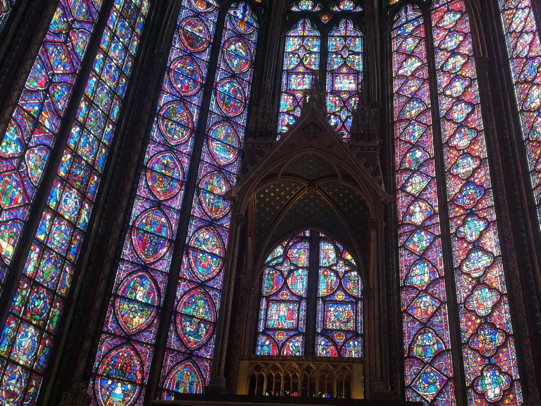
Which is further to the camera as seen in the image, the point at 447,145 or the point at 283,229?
the point at 447,145

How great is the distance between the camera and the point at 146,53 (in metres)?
13.3

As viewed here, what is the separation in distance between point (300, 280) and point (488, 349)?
3.49 m

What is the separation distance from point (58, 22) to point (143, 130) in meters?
2.20

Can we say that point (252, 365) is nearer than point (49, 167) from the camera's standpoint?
Yes

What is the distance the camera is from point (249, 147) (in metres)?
10.5

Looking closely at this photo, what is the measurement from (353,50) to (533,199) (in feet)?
20.1

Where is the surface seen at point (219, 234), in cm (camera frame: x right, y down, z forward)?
(-91, 56, 1241)

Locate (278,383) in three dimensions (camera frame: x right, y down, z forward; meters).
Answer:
(0.10, 2.16, 8.25)

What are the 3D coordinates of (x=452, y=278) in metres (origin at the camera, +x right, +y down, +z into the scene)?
(3.02, 1.26, 11.34)

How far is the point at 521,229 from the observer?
10492 millimetres

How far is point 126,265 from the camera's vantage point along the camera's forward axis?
11.2 meters

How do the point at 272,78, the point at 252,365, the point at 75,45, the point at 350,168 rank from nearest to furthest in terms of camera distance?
the point at 252,365 → the point at 350,168 → the point at 75,45 → the point at 272,78

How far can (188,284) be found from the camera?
11.6 m

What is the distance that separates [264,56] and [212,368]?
846 cm

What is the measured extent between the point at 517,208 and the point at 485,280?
125cm

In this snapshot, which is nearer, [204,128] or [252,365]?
[252,365]

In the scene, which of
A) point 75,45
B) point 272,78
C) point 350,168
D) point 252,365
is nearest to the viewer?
point 252,365

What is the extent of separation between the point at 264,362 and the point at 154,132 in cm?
597

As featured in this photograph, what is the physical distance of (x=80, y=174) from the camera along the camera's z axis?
1106cm

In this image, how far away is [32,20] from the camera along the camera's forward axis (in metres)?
10.2

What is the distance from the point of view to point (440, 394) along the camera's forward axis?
10.4 m

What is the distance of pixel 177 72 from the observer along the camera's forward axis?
13738 mm
